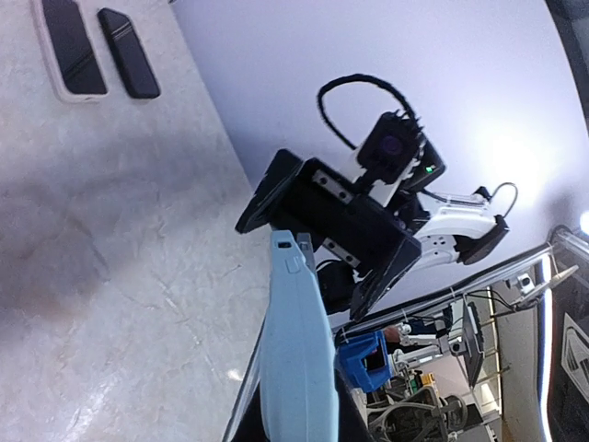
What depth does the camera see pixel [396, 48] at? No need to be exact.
Roughly 65 centimeters from the viewpoint.

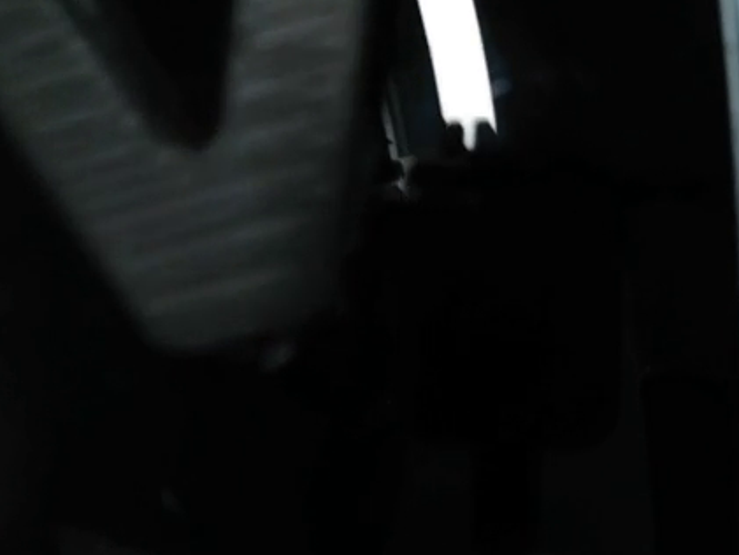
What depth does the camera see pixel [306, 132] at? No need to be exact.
Roughly 7 centimeters from the viewpoint.

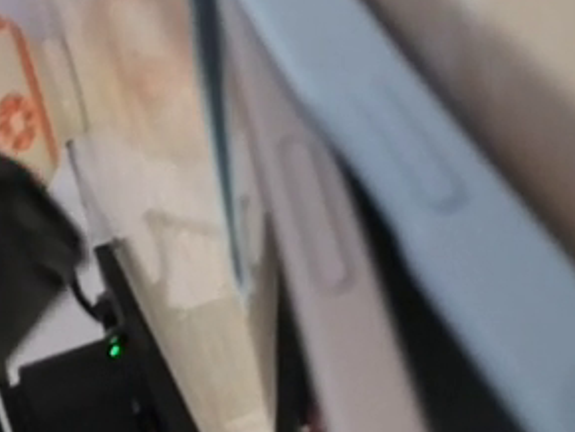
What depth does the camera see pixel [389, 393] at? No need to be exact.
Roughly 7 centimeters from the viewpoint.

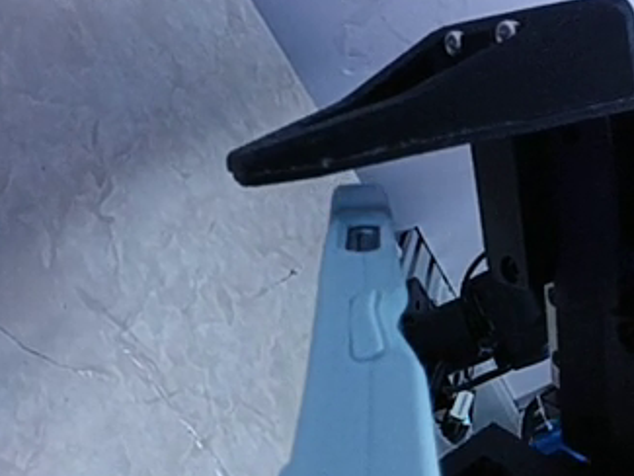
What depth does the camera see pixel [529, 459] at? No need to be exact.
Roughly 17 centimeters from the viewpoint.

